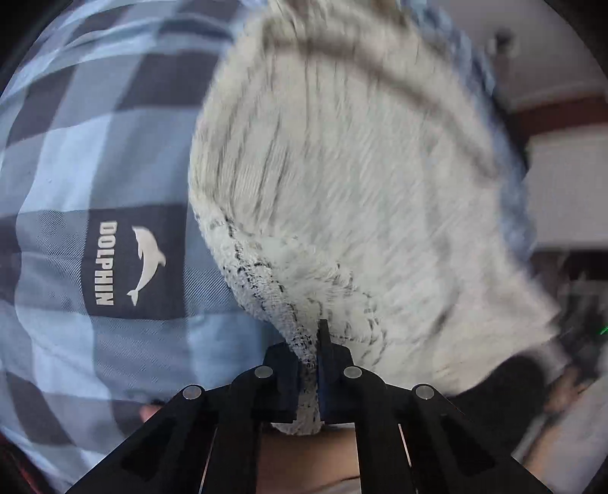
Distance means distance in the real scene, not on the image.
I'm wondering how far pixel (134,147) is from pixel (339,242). 5.8 inches
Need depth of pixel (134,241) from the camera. 4.0 inches
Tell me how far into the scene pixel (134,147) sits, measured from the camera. 4.2 inches
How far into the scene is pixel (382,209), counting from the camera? 5.6 inches
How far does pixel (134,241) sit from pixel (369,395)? 5.1 inches
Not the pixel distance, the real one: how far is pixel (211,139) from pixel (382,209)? 4.4 inches
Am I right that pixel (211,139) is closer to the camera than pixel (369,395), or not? no
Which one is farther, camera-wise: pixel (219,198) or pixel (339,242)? pixel (339,242)
